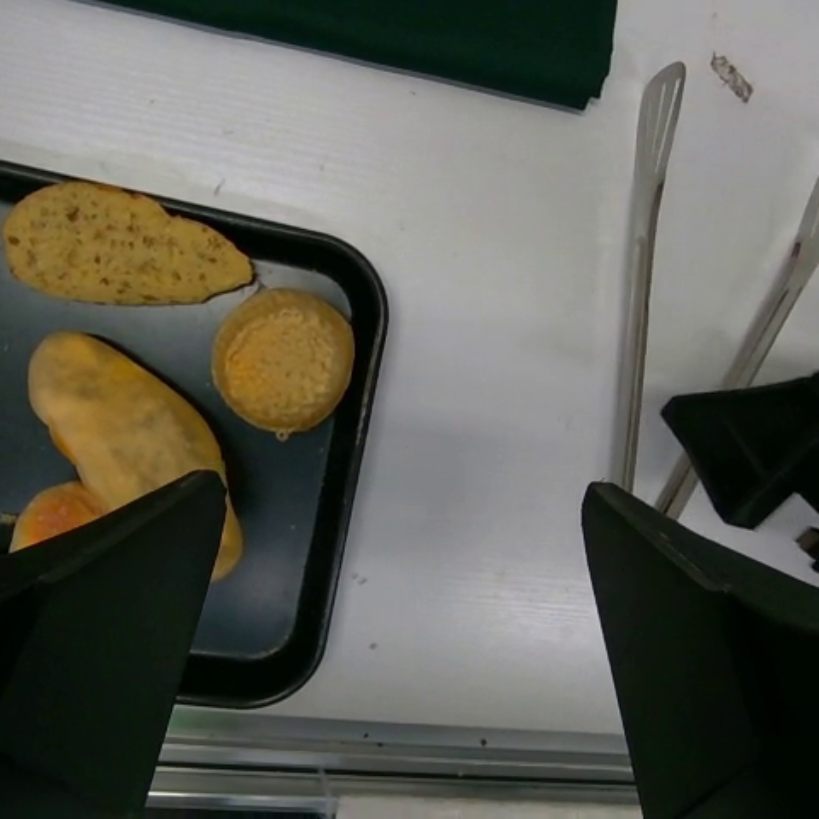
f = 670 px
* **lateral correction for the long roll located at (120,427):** left
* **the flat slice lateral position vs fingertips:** left 128 millimeters
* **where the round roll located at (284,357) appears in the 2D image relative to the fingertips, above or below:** above
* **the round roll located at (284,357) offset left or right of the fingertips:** left 59 millimeters
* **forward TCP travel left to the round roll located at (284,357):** 128 millimeters
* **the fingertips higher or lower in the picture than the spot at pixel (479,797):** higher
